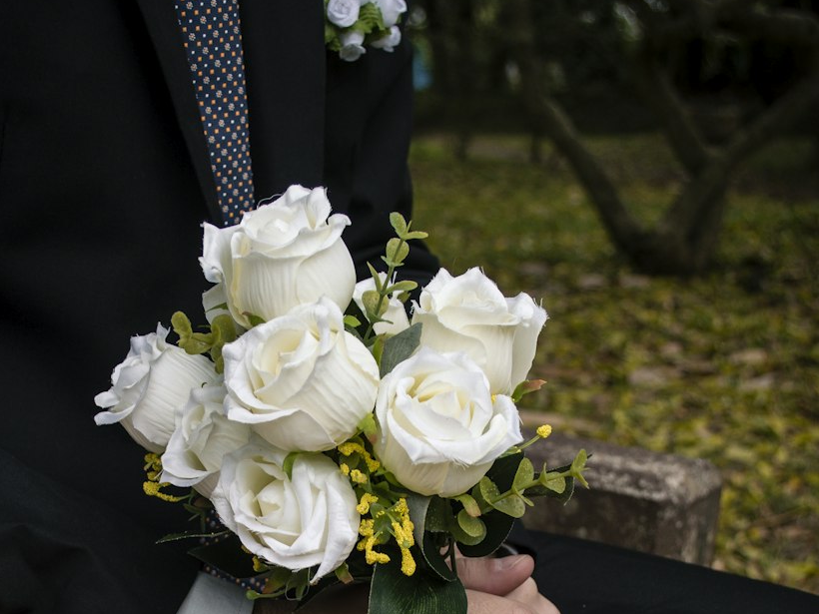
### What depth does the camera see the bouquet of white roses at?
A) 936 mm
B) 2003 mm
A

